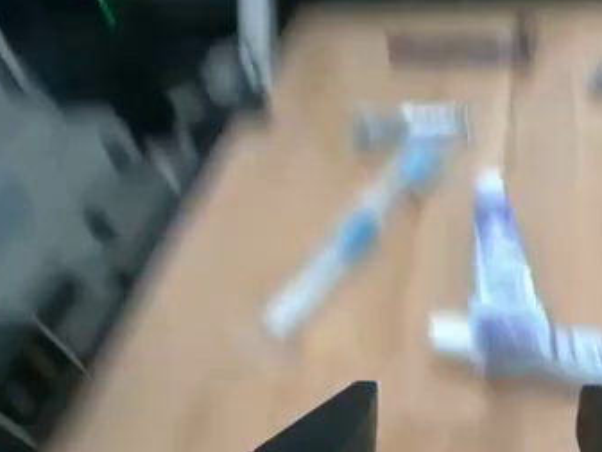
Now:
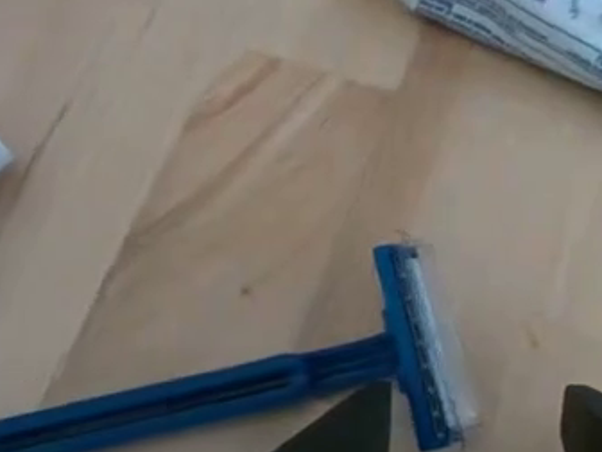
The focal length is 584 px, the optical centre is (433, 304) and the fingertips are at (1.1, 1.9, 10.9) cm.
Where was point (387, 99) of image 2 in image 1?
[481, 430]
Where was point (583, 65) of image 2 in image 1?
[585, 380]
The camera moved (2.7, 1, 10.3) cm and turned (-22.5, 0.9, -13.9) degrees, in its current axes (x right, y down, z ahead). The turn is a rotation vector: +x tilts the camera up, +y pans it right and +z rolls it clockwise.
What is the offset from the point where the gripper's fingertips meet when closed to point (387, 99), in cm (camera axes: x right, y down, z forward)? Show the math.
Same point in image 1: (481, 430)
Lens distortion: small
Corrected for the turn = (481, 430) rotated by (22.5, -0.9, 13.9) degrees = (468, 207)
Parallax in y = 207 - 99 = 108 px
Pixels from centre = 207 - 304 = -97 px
Depth = (focal length * move down - pixels from centre * move ahead) / parallax = (584 * 1 - (-97) * 10.3) / 108 = (584 - (-999.1)) / 108 = 1583.1 / 108 = 14.7 cm
Right of the camera = (x - centre x) * depth / focal length = (387 - 433) * 14.7 / 584 = -1.2 cm
Down from the camera = (y - centre y) * depth / focal length = (99 - 304) * 14.7 / 584 = -5.2 cm
Offset = (right, down, depth) - fingertips = (-1.2, -5.2, 14.7) - (1.1, 1.9, 10.9) = (-2.3, -7.1, 3.8) cm
Is that point where the fingertips would close? no
